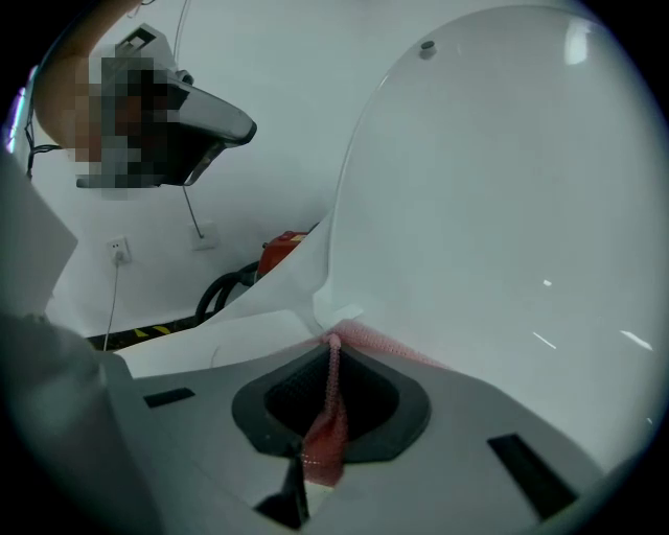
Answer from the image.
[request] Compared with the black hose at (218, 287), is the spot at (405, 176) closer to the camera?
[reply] Yep
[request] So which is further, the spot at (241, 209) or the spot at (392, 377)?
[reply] The spot at (241, 209)
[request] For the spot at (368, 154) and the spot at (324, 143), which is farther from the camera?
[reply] The spot at (324, 143)
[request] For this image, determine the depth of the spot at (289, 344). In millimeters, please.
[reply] Roughly 126 millimetres
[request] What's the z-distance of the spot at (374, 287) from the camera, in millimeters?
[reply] Roughly 130 millimetres
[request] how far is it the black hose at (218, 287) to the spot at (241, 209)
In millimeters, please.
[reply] Roughly 310 millimetres
